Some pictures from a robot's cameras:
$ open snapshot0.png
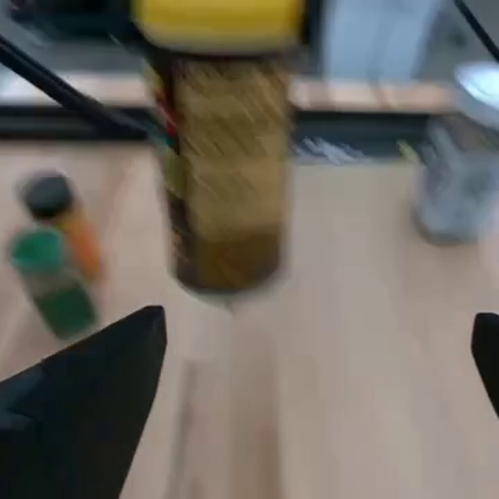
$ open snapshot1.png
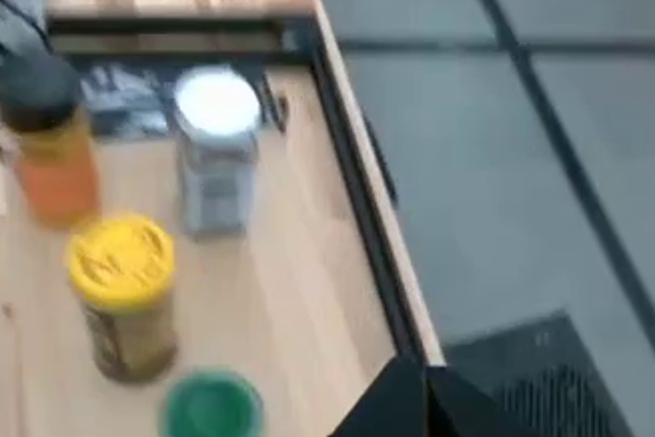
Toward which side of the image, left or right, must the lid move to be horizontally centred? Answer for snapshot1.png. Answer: Right
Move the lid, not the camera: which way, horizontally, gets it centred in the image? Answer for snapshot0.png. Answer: Right
